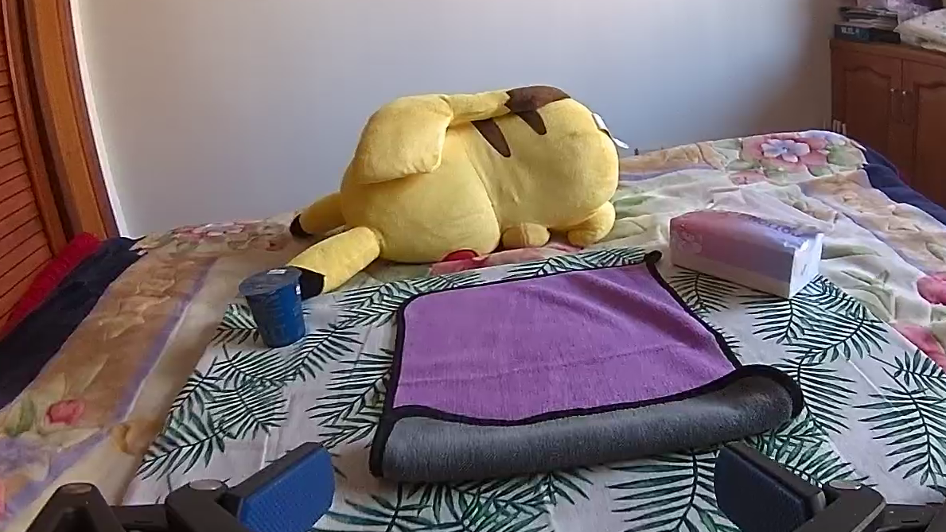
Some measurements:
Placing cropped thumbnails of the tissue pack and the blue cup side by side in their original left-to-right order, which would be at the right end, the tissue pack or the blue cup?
the tissue pack
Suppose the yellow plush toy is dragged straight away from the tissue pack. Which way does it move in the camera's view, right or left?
left
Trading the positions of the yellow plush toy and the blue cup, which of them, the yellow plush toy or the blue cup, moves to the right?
the blue cup
